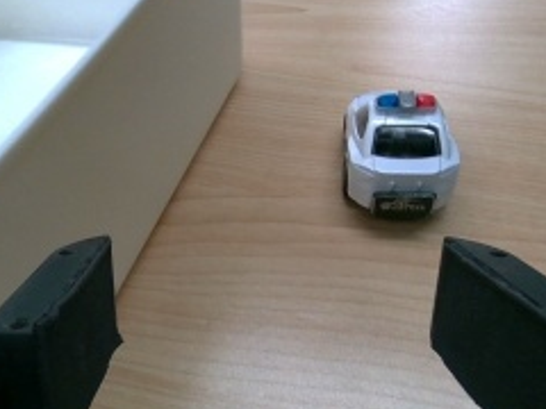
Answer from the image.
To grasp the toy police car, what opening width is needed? It's about 1.5 inches across.
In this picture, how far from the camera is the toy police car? 7.1 inches or so.
